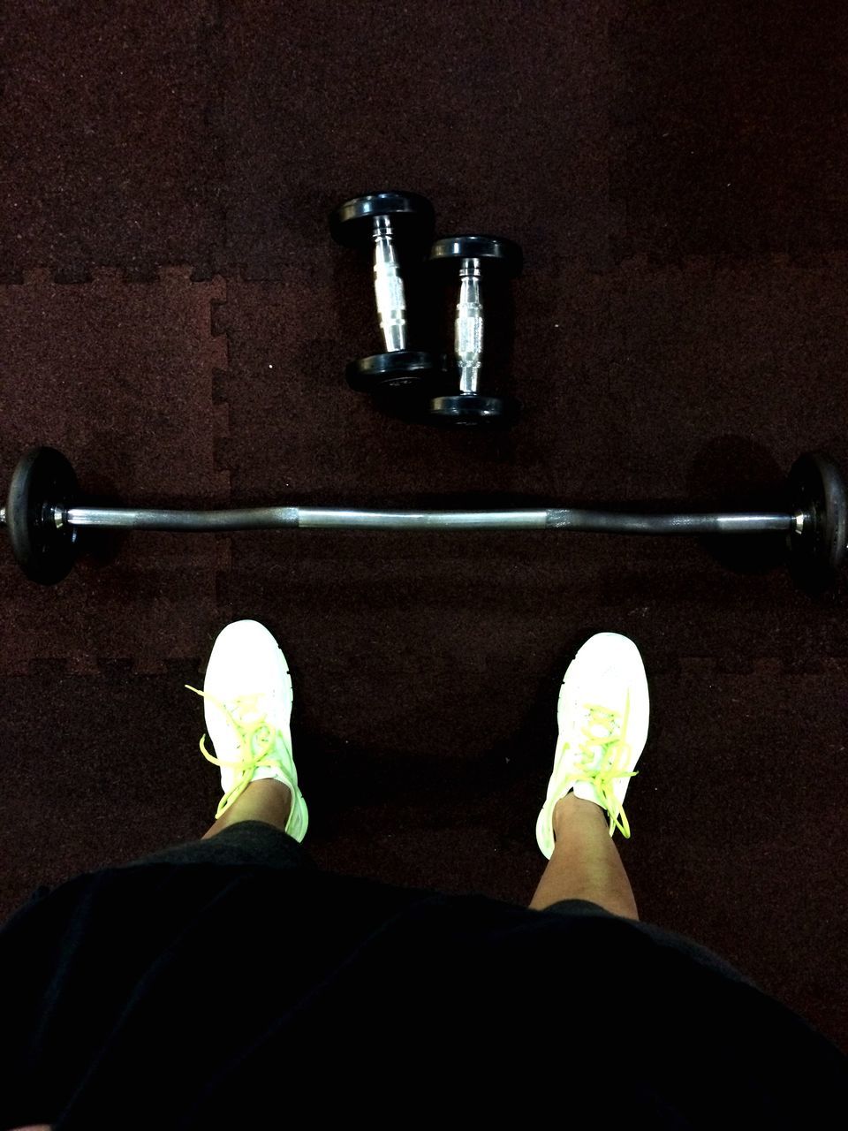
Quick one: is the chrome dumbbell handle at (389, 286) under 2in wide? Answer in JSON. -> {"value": true}
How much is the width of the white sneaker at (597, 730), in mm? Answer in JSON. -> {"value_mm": 102}
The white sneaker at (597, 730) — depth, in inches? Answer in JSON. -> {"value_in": 43.2}
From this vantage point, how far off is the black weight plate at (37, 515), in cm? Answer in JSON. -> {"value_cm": 104.8}
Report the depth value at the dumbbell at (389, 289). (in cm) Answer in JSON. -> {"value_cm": 101.5}
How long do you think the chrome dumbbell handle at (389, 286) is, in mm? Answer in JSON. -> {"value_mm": 150}
